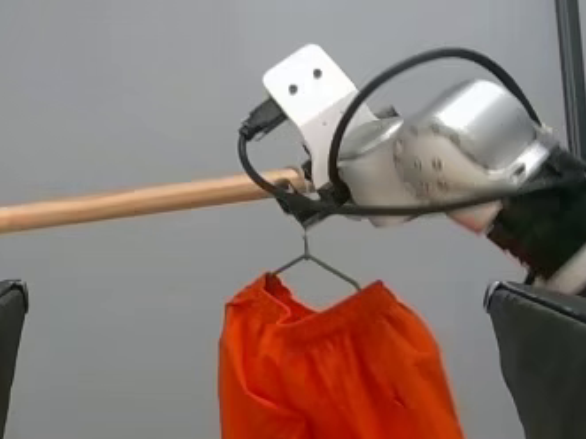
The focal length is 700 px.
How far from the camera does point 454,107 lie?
36.5cm

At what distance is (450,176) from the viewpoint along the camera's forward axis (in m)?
0.362

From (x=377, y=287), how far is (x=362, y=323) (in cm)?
3.0

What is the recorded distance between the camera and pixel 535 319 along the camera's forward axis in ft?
0.319

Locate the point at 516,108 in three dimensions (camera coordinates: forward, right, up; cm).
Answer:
(36.6, 10.7, 5.4)

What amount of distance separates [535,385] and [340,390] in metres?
0.456

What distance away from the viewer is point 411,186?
38.3 centimetres

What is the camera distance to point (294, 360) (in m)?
0.564

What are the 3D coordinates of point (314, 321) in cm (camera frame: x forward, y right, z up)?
(55.0, 1.5, -8.0)

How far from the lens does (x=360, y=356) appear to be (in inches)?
20.93

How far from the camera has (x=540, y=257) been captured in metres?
0.366

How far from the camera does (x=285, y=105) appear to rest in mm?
414

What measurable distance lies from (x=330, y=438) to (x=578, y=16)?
2.809 feet

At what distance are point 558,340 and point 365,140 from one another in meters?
0.311

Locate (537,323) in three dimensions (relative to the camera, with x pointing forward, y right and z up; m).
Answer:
(0.097, 0.032, -0.014)

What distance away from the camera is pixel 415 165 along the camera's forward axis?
0.372 metres

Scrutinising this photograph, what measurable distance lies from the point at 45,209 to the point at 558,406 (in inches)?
25.68
